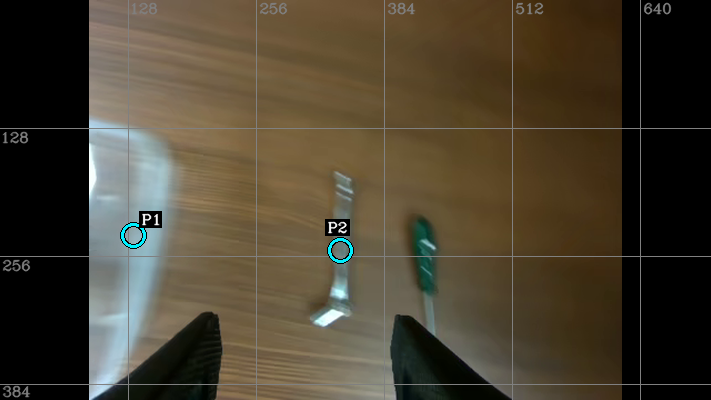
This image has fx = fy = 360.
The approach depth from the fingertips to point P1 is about 0.208 meters.
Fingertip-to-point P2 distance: 0.252 meters.
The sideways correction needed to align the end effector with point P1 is 0.157 meters to the left.
